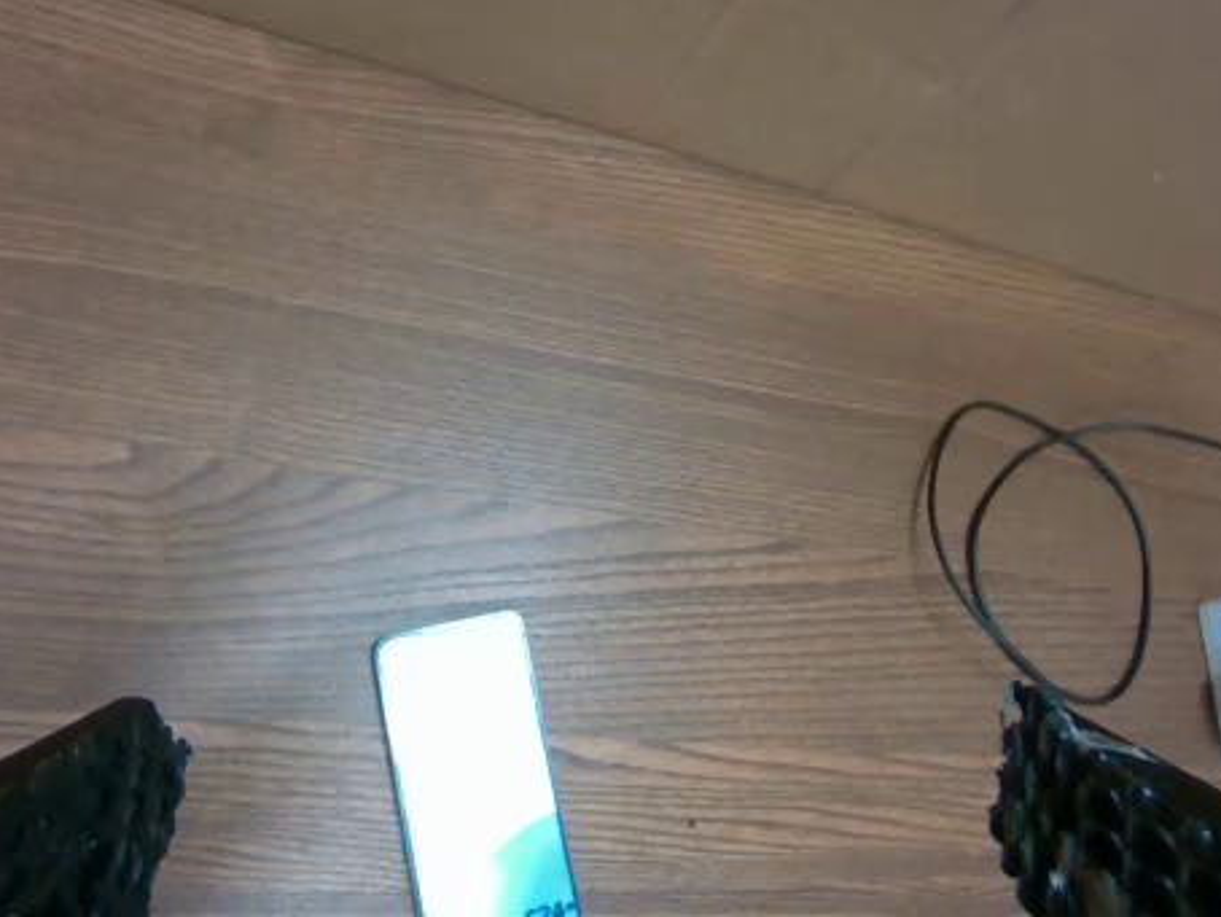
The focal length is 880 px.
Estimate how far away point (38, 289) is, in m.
0.419
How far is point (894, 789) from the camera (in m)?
0.513
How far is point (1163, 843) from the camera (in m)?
0.070
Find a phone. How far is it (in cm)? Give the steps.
Position in the image: (461, 700)
Endpoints: (400, 790), (548, 762)
Span in the image = sqrt((548 - 400)^2 + (790 - 762)^2) = 151 px
Real span: about 7.2 cm
Distance from the camera = focal length * real span / span in the image = 880 * 7.2 / 151 = 42.0 cm
